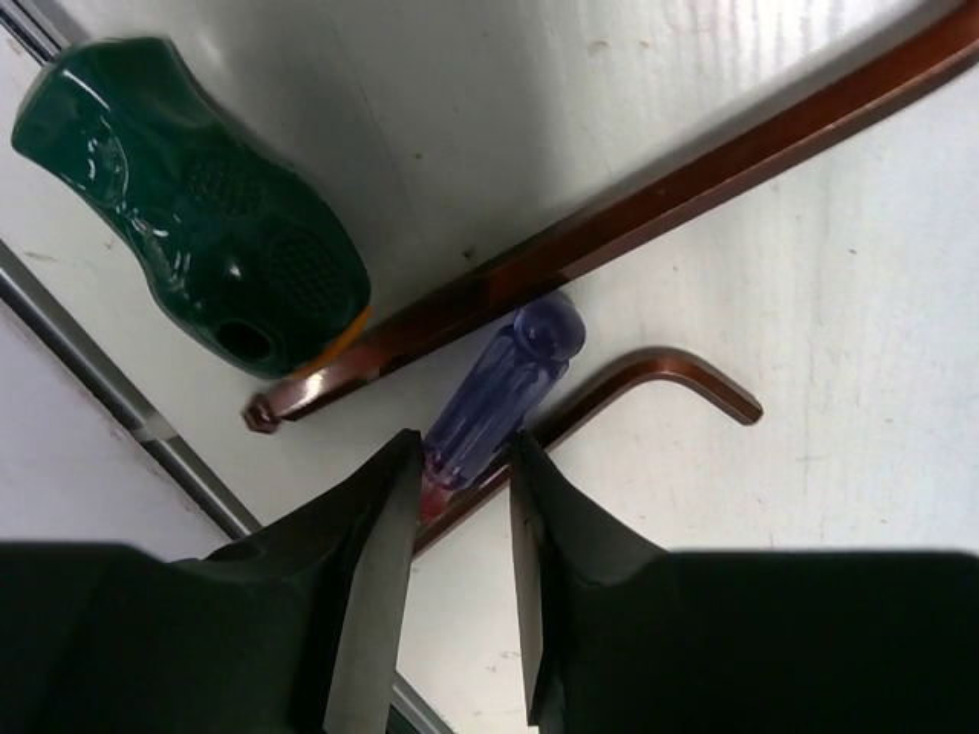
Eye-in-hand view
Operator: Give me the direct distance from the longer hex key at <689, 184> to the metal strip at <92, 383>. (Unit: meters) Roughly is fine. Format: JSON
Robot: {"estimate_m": 0.15}
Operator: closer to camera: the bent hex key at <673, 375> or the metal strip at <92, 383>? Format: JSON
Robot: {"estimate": "bent hex key"}
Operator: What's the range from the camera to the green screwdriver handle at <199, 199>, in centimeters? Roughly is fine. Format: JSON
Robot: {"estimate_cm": 9}
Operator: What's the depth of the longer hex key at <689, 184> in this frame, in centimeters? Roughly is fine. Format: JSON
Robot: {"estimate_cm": 11}
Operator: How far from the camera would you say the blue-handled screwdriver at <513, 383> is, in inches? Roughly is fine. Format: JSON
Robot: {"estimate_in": 5}
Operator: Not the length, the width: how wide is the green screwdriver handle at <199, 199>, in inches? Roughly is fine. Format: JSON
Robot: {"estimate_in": 1}
